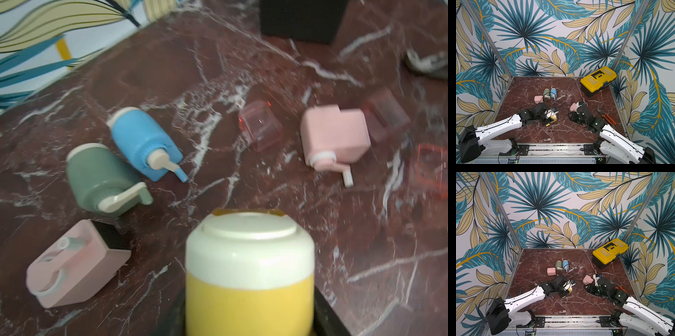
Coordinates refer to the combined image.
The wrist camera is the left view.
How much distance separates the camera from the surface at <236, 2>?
19 in
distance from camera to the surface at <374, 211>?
11 in
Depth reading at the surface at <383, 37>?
15 in
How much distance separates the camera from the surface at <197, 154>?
14 in
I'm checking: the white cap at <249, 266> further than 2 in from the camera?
Yes
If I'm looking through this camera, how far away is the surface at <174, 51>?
17 in
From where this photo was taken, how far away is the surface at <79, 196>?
11 in
